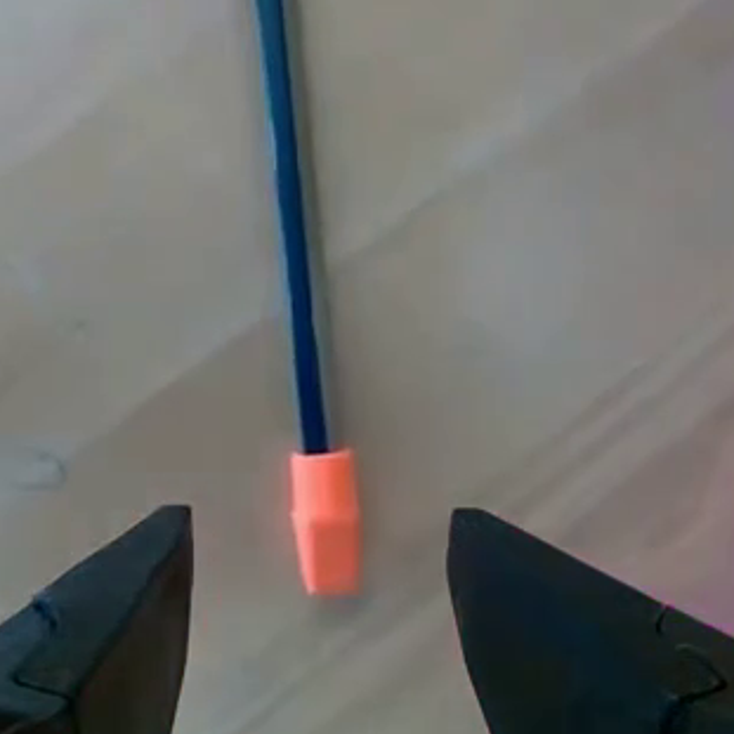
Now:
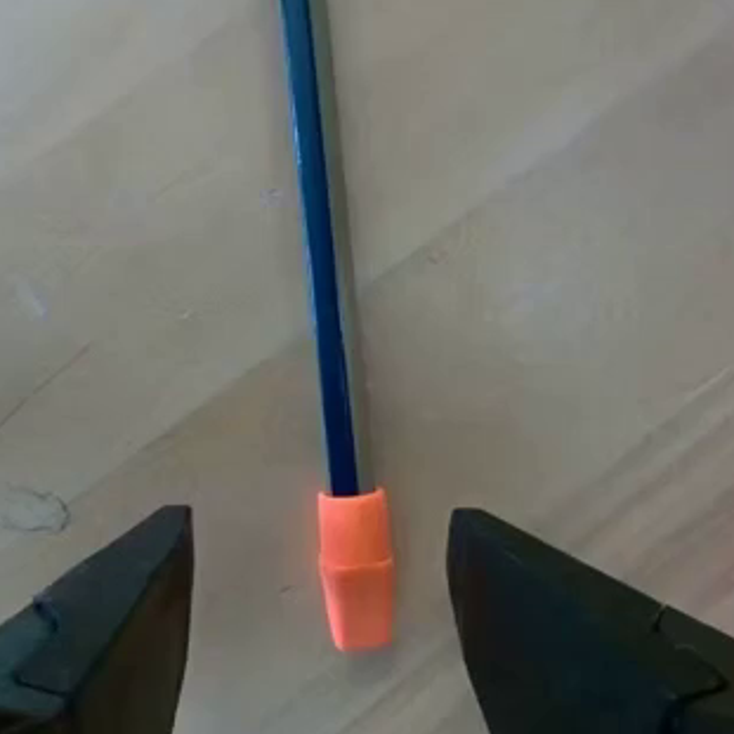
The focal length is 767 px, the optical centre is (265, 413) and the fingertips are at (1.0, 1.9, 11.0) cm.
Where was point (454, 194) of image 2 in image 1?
[414, 184]
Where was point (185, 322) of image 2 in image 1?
[170, 297]
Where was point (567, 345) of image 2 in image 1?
[518, 321]
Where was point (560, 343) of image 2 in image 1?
[511, 319]
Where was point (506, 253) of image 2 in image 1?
[461, 238]
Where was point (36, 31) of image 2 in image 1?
[35, 32]
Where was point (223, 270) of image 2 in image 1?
[204, 251]
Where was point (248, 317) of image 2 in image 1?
[229, 293]
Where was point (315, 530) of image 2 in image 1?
[289, 487]
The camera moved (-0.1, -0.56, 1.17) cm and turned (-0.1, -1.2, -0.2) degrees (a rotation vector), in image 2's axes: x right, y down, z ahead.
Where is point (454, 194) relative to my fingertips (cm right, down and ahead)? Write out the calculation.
In image 1: (414, 184)
Lens distortion: small
Corrected for the turn = (414, 184) rotated by (0.1, 1.2, 0.2) degrees = (432, 182)
Parallax in x = 432 − 454 = -22 px
Pixels from centre = 432 − 265 = 167 px
Depth = (focal length × move right − pixels from centre × move ahead) / parallax = (767 × (-0.1) − 167 × 1.17) / (-22) = (-76.7 − 195.39) / (-22) = -272.09 / (-22) = 12.4 cm
Right of the camera = (x − centre x) × depth / focal length = (454 − 265) × 12.4 / 767 = 3.1 cm
Down from the camera = (y − centre y) × depth / focal length = (194 − 413) × 12.4 / 767 = -3.5 cm
Offset = (right, down, depth) − fingertips = (3.1, -3.5, 12.4) − (1.0, 1.9, 11.0) = (2.1, -5.4, 1.4) cm
Between the fingers? no
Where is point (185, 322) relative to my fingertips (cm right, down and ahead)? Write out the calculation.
In image 1: (170, 297)
Lens distortion: small
Corrected for the turn = (170, 297) rotated by (0.1, 1.2, 0.2) degrees = (187, 296)
Parallax in y = 296 − 322 = -26 px
Pixels from centre = 296 − 413 = -117 px
Depth = (focal length × move down − pixels from centre × move ahead) / parallax = (767 × (-0.56) − (-117) × 1.17) / (-26) = (-429.52 − (-136.89)) / (-26) = -292.63 / (-26) = 11.3 cm
Right of the camera = (x − centre x) × depth / focal length = (185 − 265) × 11.3 / 767 = -1.2 cm
Down from the camera = (y − centre y) × depth / focal length = (322 − 413) × 11.3 / 767 = -1.3 cm
Offset = (right, down, depth) − fingertips = (-1.2, -1.3, 11.3) − (1.0, 1.9, 11.0) = (-2.2, -3.2, 0.3) cm
Between the fingers? no
